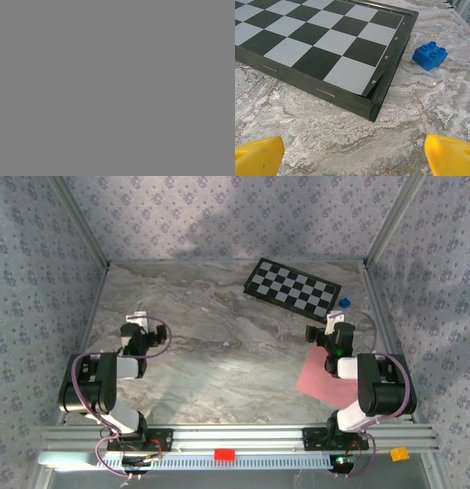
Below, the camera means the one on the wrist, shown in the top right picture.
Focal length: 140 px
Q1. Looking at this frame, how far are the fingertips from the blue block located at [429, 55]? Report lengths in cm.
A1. 16.9

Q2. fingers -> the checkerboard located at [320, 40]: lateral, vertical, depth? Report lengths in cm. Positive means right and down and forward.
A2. -4.1, -4.9, +11.5

